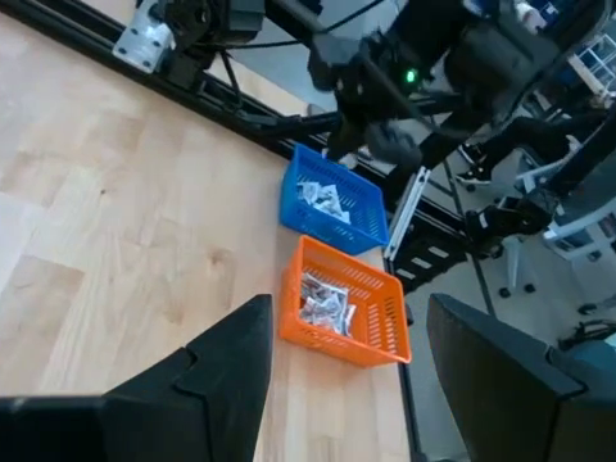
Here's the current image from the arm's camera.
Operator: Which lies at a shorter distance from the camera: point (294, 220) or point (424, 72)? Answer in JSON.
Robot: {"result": "point (424, 72)"}
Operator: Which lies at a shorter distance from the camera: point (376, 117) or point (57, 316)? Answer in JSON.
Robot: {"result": "point (57, 316)"}
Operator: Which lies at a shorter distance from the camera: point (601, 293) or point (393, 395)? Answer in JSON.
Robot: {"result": "point (393, 395)"}
